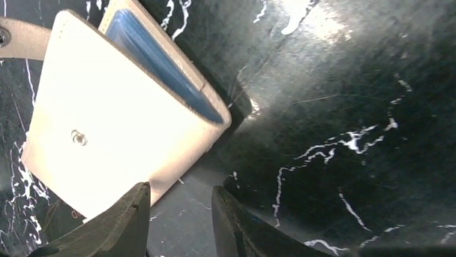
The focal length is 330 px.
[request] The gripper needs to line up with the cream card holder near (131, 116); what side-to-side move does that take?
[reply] left 1.9 cm
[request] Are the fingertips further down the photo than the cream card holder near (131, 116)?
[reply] yes
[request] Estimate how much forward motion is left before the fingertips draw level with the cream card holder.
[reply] ~1.5 cm
